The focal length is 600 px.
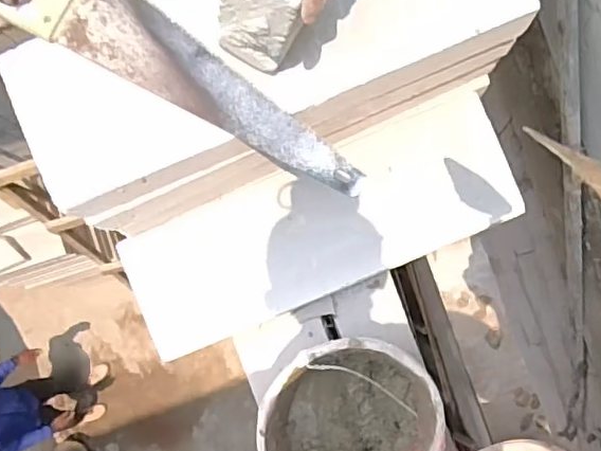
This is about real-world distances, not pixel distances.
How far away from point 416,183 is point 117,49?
45.0cm

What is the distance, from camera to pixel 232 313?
0.990 m

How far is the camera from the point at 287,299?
0.914 metres

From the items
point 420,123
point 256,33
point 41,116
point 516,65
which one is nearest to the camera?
point 256,33

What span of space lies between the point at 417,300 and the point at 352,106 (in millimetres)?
362

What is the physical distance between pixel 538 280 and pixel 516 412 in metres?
0.709

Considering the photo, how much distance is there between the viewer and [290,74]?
0.711m

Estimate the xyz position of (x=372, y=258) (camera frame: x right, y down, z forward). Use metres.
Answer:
(0.112, 0.054, 0.914)

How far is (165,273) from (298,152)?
1.213 feet

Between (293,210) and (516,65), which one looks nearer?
(293,210)

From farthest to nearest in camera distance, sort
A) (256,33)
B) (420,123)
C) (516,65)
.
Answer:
1. (516,65)
2. (420,123)
3. (256,33)

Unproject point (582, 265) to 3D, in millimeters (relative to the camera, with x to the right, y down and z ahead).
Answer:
(545, 80, 1133)

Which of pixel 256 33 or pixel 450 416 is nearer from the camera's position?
pixel 256 33

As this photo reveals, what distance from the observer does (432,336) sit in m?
0.968

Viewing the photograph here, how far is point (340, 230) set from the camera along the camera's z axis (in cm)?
91.6

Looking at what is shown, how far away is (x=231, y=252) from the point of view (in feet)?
3.239

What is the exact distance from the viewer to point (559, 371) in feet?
5.182

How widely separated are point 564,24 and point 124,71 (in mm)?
621

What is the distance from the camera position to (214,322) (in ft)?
3.240

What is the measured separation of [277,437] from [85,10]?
0.603 m

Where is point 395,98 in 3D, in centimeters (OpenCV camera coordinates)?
(12.8, -16.6, 82.8)

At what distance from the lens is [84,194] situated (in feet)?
2.539

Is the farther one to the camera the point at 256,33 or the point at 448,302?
the point at 448,302
